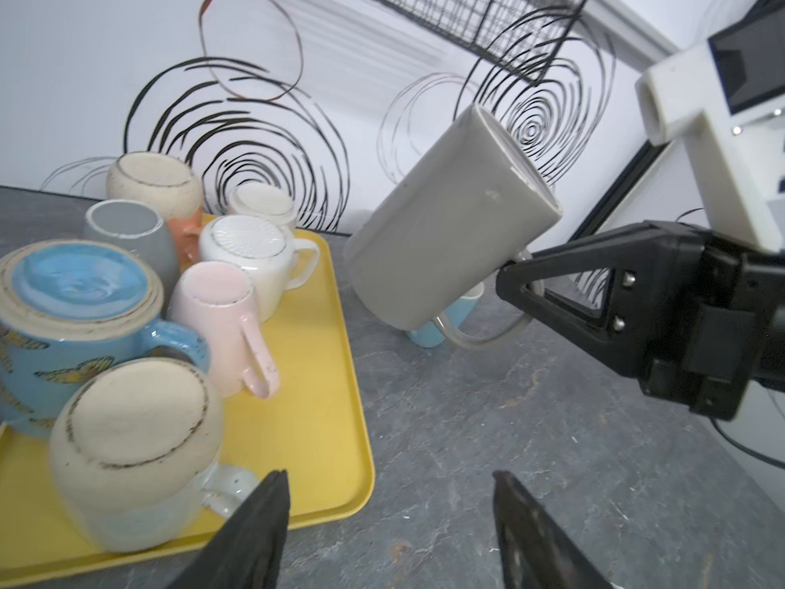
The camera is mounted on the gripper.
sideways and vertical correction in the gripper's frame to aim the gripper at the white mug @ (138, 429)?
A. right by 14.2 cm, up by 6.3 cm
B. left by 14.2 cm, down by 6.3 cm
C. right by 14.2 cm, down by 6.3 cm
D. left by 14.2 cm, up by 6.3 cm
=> B
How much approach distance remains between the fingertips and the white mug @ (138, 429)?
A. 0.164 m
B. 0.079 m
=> B
